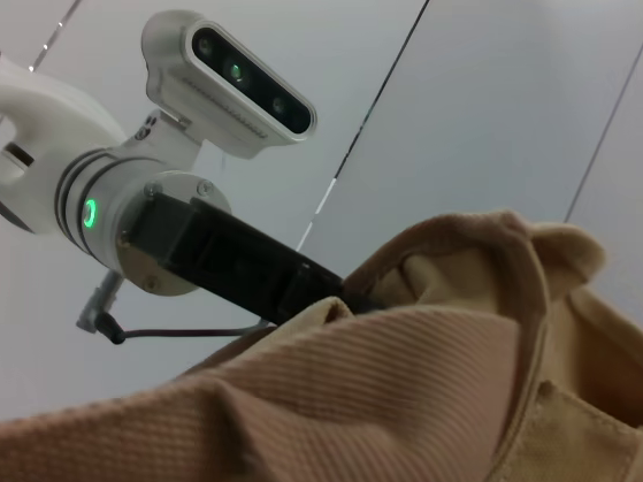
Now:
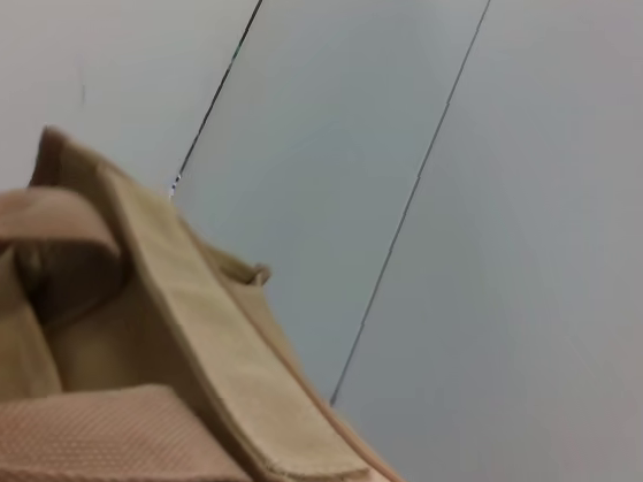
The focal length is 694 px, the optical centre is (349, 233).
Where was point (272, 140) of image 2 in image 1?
[400, 201]
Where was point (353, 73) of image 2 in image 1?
[487, 137]
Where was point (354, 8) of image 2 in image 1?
[490, 74]
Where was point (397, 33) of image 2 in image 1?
[534, 100]
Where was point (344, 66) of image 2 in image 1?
[477, 130]
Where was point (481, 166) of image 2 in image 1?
[624, 239]
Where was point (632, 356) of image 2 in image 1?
out of view
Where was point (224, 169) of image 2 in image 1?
[352, 228]
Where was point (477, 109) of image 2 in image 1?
[621, 179]
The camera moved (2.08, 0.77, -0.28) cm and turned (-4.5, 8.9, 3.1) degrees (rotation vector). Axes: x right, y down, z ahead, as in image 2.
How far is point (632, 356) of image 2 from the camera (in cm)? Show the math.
Same point in image 1: out of view, so can't triangulate
Depth ≈ 56.1 cm
